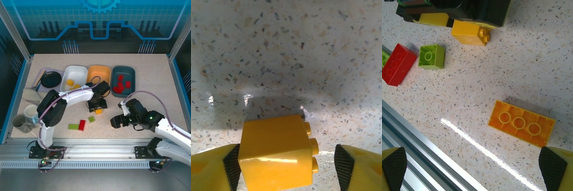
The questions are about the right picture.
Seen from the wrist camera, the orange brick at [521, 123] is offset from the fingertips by five centimetres to the right.
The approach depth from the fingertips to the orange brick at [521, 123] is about seven centimetres.
